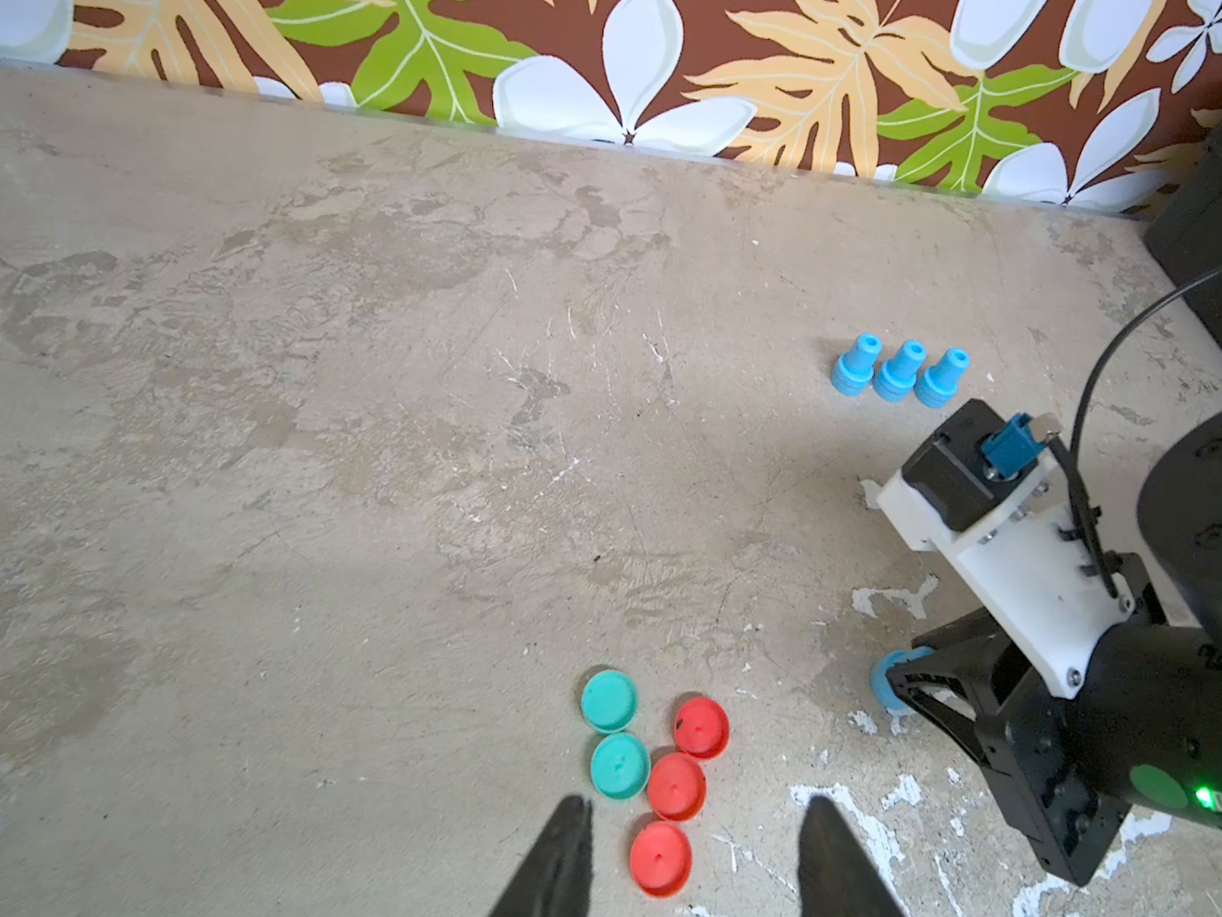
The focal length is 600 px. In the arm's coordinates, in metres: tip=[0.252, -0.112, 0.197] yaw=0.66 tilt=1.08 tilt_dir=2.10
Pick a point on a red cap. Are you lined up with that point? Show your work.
Red cap: at (663, 845)
Spot straight below the gripper: (594, 890)
Gap right in the picture ~ 0.028 m
Gap up in the picture ~ 0.015 m
Picture right, in the arm's axes = (cos(yaw), sin(yaw)) = (cos(0.66), sin(0.66)) = (0.790, 0.613)
Picture up, in the arm's axes = (-sin(yaw), cos(yaw)) = (-0.613, 0.790)
Move = gap right * picture right + gap up * picture up = 0.028 * (0.790, 0.613) + 0.015 * (-0.613, 0.790) = (0.013, 0.029) m
New position = tip + move = (0.252, -0.112) + (0.013, 0.029) = (0.265, -0.083) m
Distance to move = sqrt(0.013**2 + 0.029**2) = 0.032 m
Lined up (within 0.02 m)? 0.032 >= 0.02, so no
